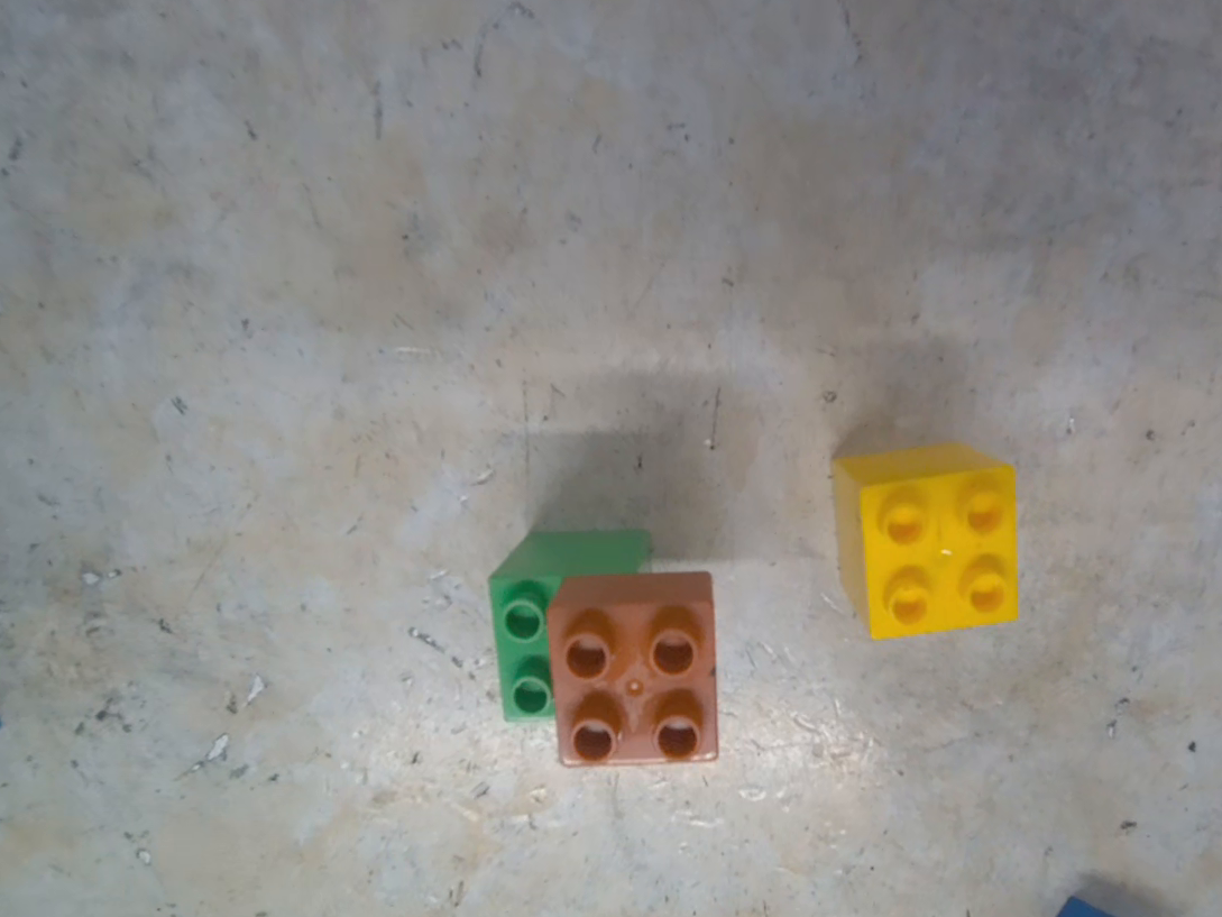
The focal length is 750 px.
How wide should I open the fingers to get around the square orange-brown brick seen at 627,622?
0.031 m

For this image, determine the depth of the yellow brick seen at 926,519.
0.154 m

Range to the square orange-brown brick seen at 627,622?
0.142 m

